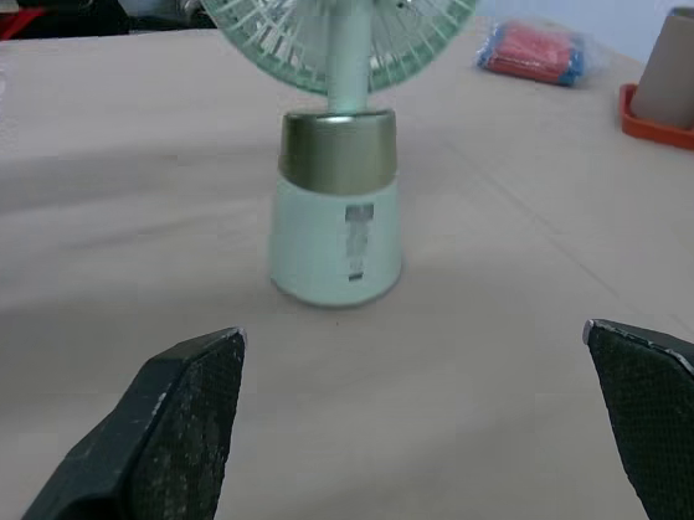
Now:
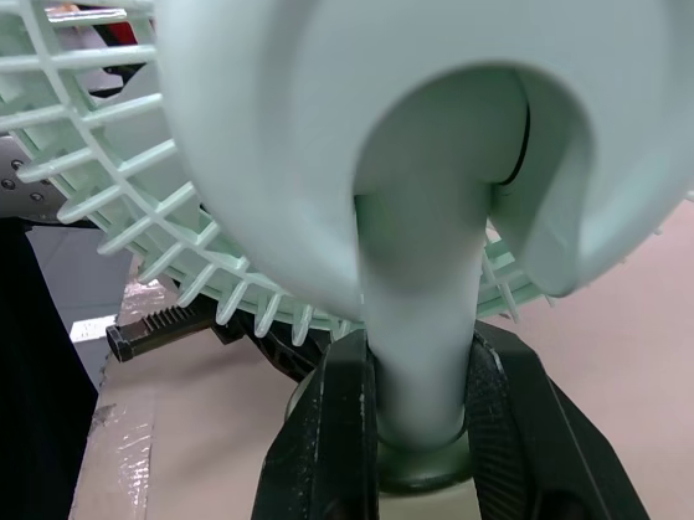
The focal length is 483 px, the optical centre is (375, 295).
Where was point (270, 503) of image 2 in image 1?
on the gripper
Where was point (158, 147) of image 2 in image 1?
out of view
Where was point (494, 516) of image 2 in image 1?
on the gripper
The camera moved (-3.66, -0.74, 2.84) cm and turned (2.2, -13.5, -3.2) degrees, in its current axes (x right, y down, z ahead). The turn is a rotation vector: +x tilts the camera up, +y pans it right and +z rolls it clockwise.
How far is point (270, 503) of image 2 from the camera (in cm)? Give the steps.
In image 1: it moves with the camera, so can't triangulate
Estimated depth ≈ 5.8 cm
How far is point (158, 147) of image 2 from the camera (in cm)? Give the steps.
In image 1: out of view, so can't triangulate
Estimated depth ≈ 7.7 cm
